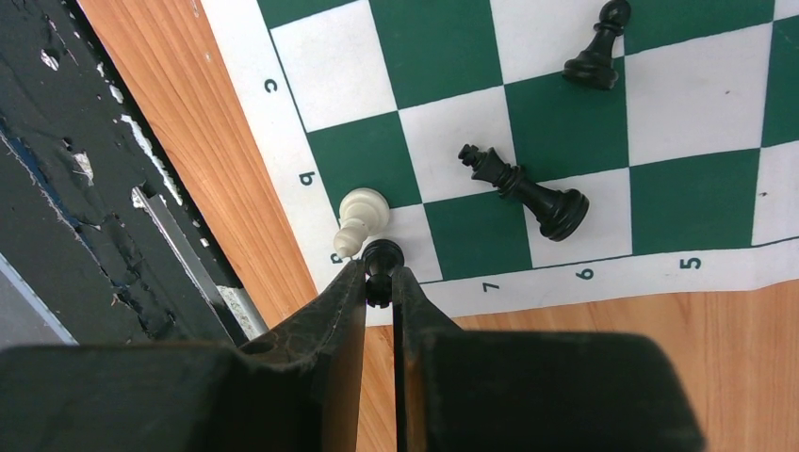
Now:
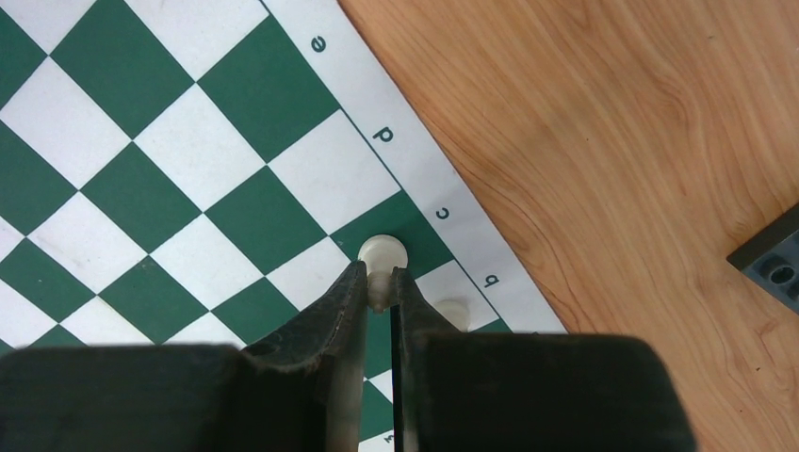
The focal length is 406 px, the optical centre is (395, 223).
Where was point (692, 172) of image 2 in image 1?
out of view
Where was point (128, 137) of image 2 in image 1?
out of view
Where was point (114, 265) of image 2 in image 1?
out of view
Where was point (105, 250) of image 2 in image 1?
out of view
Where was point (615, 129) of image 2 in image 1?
out of view
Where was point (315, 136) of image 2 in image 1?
out of view
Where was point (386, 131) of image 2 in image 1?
out of view
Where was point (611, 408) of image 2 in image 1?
on the gripper
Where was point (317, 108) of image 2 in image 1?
out of view
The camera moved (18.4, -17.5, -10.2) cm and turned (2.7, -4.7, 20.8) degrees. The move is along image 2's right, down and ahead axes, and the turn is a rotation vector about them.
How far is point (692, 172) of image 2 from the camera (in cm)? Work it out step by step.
Match in image 1: out of view, so can't triangulate
Estimated depth ≈ 14.4 cm
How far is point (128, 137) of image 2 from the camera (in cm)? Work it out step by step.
Match in image 1: out of view, so can't triangulate
Estimated depth ≈ 15.3 cm
